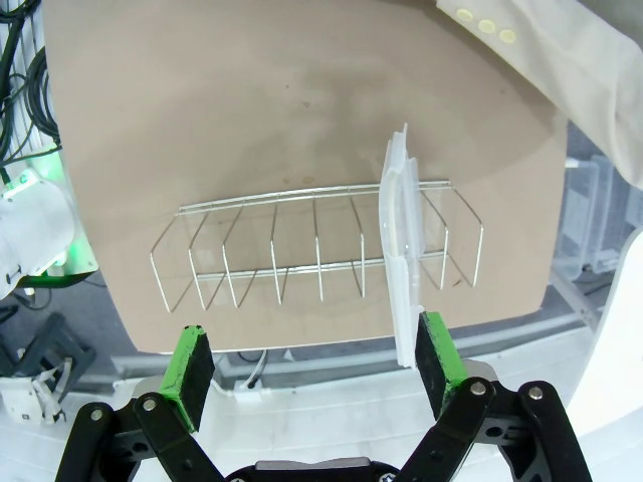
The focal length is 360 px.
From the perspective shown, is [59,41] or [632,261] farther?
[632,261]

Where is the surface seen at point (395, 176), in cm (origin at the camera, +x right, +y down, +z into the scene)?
(4.8, -4.7, 23.4)

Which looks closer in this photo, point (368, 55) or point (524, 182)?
point (368, 55)

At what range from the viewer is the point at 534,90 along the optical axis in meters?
0.329

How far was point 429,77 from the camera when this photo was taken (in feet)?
1.080

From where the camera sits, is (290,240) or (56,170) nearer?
(290,240)

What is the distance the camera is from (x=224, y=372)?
66.46 inches

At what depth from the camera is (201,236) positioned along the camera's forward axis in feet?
1.321

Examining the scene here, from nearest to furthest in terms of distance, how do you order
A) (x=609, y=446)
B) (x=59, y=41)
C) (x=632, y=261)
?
(x=59, y=41)
(x=632, y=261)
(x=609, y=446)

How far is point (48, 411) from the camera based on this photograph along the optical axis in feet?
3.930

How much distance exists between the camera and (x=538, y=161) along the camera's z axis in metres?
0.367

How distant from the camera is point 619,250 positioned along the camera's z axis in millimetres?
1370

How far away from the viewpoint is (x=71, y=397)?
164.7 cm

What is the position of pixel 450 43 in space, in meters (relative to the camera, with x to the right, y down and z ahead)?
(0.130, -0.206, 0.312)

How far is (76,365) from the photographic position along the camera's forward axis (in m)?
1.532

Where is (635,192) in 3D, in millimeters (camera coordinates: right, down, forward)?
(1488, -266, 1256)

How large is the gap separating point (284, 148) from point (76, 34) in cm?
28.0

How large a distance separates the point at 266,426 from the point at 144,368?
2.409ft

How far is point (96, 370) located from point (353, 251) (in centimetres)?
195.5

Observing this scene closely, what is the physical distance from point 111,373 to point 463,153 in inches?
80.66

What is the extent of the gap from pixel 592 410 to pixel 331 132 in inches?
32.96

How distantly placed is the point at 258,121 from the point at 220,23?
0.358 feet

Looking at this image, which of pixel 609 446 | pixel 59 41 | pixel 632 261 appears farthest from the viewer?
pixel 609 446
